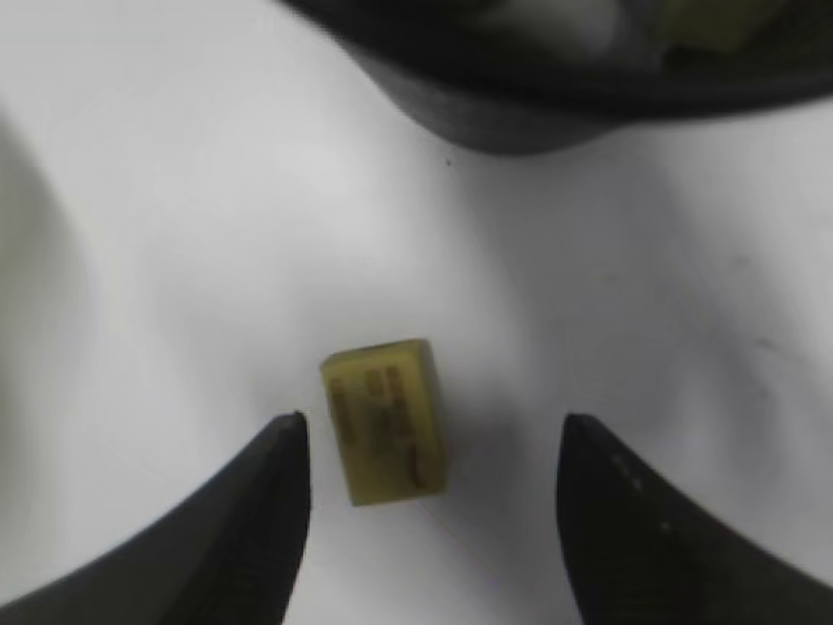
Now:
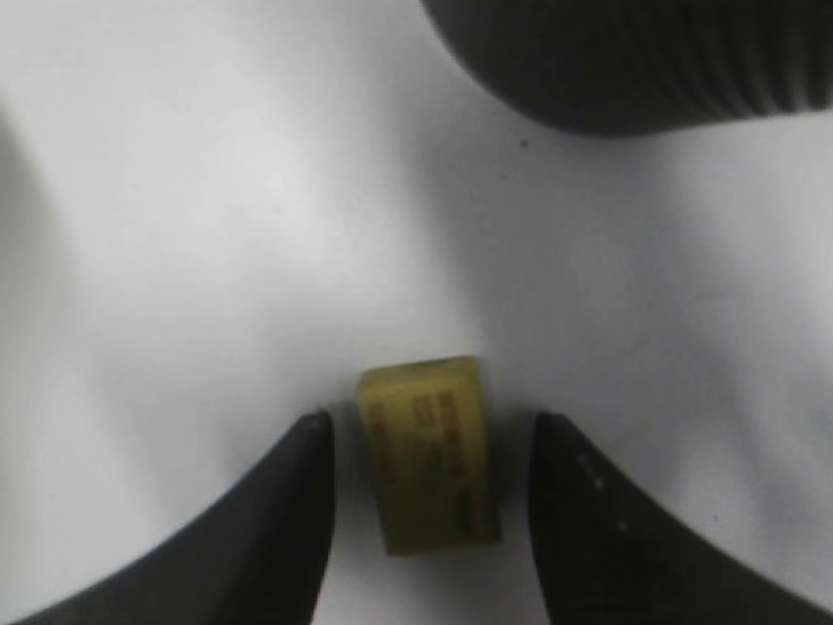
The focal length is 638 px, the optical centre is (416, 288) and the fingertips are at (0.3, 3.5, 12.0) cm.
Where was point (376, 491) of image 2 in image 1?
[340, 451]
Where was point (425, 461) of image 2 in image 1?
[377, 423]
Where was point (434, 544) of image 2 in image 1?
[389, 494]
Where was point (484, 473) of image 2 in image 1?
[432, 433]
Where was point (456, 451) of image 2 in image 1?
[403, 414]
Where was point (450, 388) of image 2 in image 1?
[396, 363]
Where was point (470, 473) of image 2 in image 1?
[417, 433]
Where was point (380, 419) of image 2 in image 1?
[340, 391]
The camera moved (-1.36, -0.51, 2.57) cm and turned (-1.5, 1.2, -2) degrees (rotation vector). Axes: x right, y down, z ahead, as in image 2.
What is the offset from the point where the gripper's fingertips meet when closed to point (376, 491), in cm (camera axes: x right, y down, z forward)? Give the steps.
Match in image 1: (340, 451)
Lens distortion: small
Corrected for the turn = (340, 451) rotated by (1.5, -1.2, 2) degrees = (322, 431)
Parallax in y = 431 - 491 = -60 px
Pixels from centre = 431 - 288 = 143 px
Depth = (focal length * move down - pixels from centre * move ahead) / parallax = (638 * (-0.51) - 143 * 2.57) / (-60) = (-325.38 - 367.51) / (-60) = -692.89 / (-60) = 11.5 cm
Right of the camera = (x - centre x) * depth / focal length = (376 - 416) * 11.5 / 638 = -0.7 cm
Down from the camera = (y - centre y) * depth / focal length = (491 - 288) * 11.5 / 638 = 3.7 cm
From the fingertips = (right, down, depth) - fingertips = (-0.7, 3.7, 11.5) - (0.3, 3.5, 12.0) = (-1.0, 0.2, -0.5) cm
Between the fingers? yes
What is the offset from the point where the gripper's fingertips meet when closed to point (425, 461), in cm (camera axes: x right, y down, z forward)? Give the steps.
Match in image 1: (377, 423)
Lens distortion: small
Corrected for the turn = (377, 423) rotated by (1.5, -1.2, 2) degrees = (359, 404)
Parallax in x = 359 - 425 = -66 px
Pixels from centre = 359 - 416 = -57 px
Depth = (focal length * move right - pixels from centre * move ahead) / parallax = (638 * (-1.36) - (-57) * 2.57) / (-66) = (-867.68 - (-146.49)) / (-66) = -721.19 / (-66) = 10.9 cm
Right of the camera = (x - centre x) * depth / focal length = (425 - 416) * 10.9 / 638 = 0.2 cm
Down from the camera = (y - centre y) * depth / focal length = (461 - 288) * 10.9 / 638 = 3.0 cm
From the fingertips = (right, down, depth) - fingertips = (0.2, 3.0, 10.9) - (0.3, 3.5, 12.0) = (-0.1, -0.5, -1.1) cm
Between the fingers? yes
